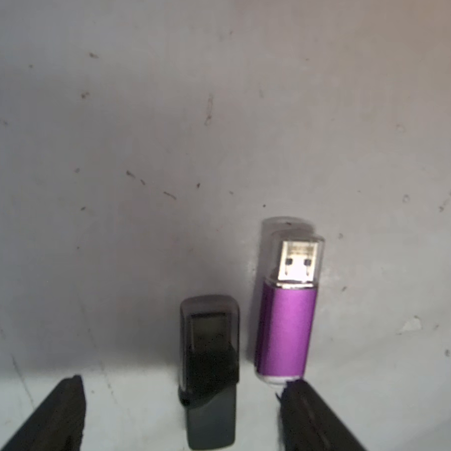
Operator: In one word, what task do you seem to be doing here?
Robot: Grasping
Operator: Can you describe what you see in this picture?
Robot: Two capped USB flash drives, one purple and one black, lie on a scuffed pale surface, with dark gripper fingers at the bottom edge.
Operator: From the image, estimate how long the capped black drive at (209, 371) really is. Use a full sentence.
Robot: The longest visible dimension of the capped black drive at (209, 371) is 5.5 centimeters.
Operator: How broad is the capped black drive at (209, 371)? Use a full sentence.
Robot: Width-wise, the capped black drive at (209, 371) comes in at 1.9 centimeters.
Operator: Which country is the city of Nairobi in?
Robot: Nairobi is in Kenya.
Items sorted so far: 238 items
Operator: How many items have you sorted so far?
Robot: I have sorted 238 items so far.
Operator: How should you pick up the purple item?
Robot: Gently, by its purple body
